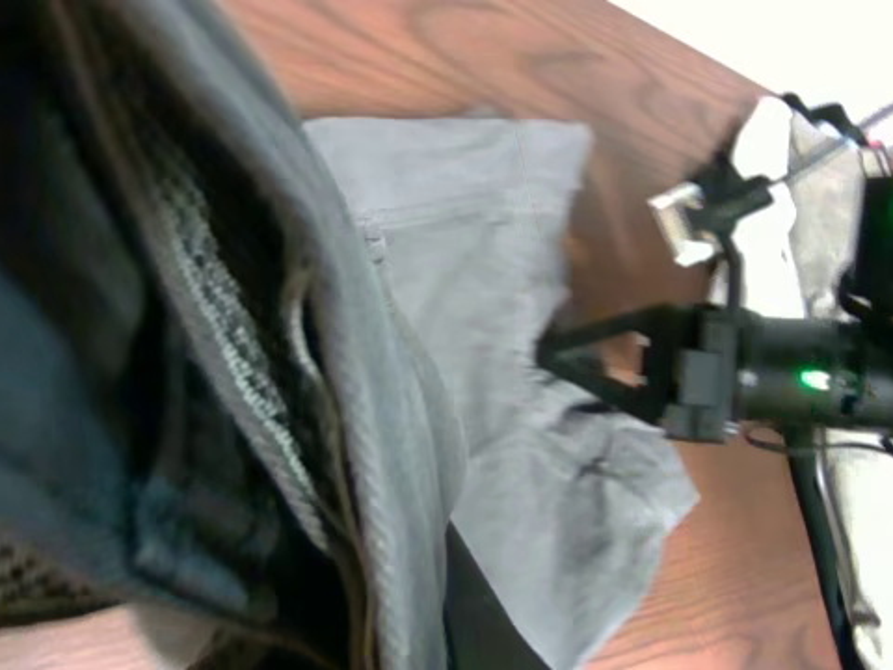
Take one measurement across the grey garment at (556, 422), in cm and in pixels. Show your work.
Real size ≈ 27.4 cm
Edges: (443, 120), (628, 612)
Size in the image = √((628 − 443)² + (612 − 120)²) = 526 px
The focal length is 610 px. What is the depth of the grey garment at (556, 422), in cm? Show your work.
Distance from the camera = focal length × real size / size in the image = 610 × 27.4 / 526 = 31.8 cm
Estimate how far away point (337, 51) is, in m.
0.345
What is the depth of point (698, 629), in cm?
40.8
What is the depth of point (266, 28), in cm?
32.1
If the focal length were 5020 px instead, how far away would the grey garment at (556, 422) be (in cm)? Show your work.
Distance from the camera = focal length × real size / size in the image = 5020 × 27.4 / 526 = 261.5 cm
